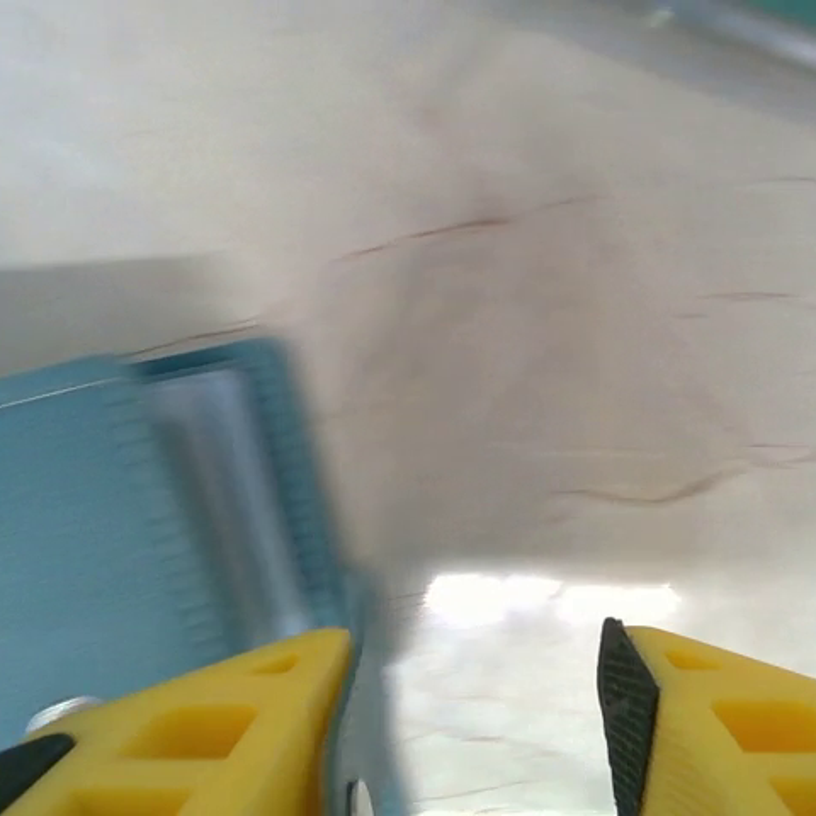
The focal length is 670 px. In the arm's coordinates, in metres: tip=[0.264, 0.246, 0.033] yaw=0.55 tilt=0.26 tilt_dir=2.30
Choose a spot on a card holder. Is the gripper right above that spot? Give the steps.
Card holder: at (89, 529)
Spot straight below the gripper: (485, 587)
Gap right in the image ≈ -0.055 m
Gap up in the image ≈ 0.019 m
Image right, in the arm's axes = (cos(yaw), sin(yaw)) = (cos(0.55), sin(0.55)) = (0.853, 0.523)
Image up, in the arm's axes = (-sin(yaw), cos(yaw)) = (-0.523, 0.853)
Move = gap right × image right + gap up × image up = -0.055 × (0.853, 0.523) + 0.019 × (-0.523, 0.853) = (-0.057, -0.013) m
New position = tip + move = (0.264, 0.246) + (-0.057, -0.013) = (0.207, 0.233) m
Distance to move = √((-0.057)² + (-0.013)²) = 0.058 m
Lined up (within 0.02 m)? 0.058 ≥ 0.02, so no
